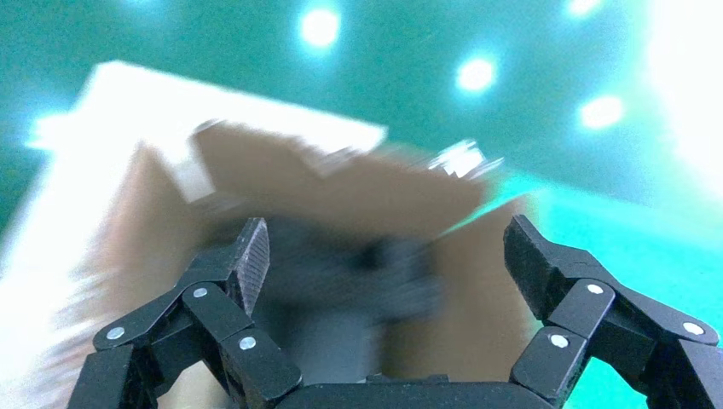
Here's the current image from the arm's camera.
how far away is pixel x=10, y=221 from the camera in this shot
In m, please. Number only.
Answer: 0.358
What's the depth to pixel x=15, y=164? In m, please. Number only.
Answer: 0.371
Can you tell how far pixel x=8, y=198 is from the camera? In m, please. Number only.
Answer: 0.362
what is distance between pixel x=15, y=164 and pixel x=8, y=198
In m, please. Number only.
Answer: 0.036
